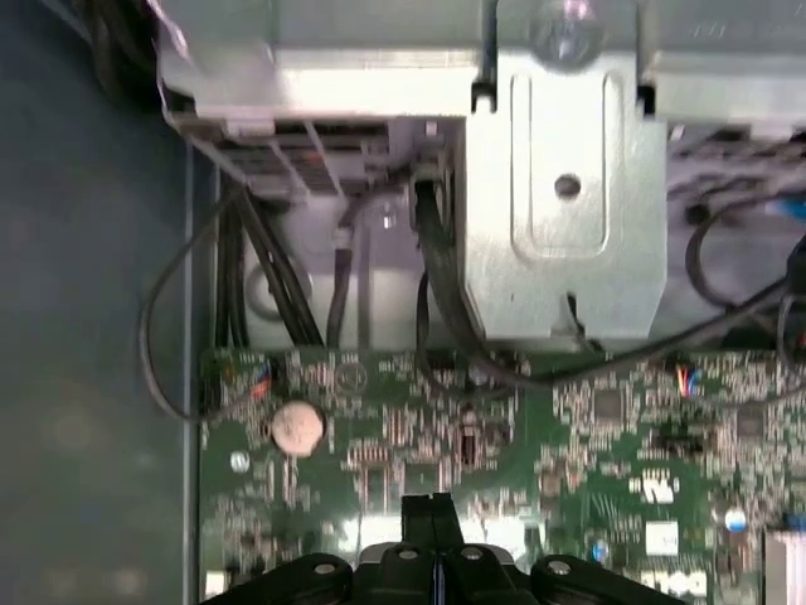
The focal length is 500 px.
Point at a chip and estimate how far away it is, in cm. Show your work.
Position in the image: (608, 406)
Endpoints: (608, 390), (608, 421)
Size in the image = 421 − 390 = 31 px
Physical size ≈ 1.3 cm
Depth = focal length × physical size / size in the image = 500 × 1.3 / 31 = 21.0 cm
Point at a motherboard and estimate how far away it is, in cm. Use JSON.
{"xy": [652, 472], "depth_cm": 19.9}
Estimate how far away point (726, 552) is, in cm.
19.8
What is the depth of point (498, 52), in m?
0.117
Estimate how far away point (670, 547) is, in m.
0.198
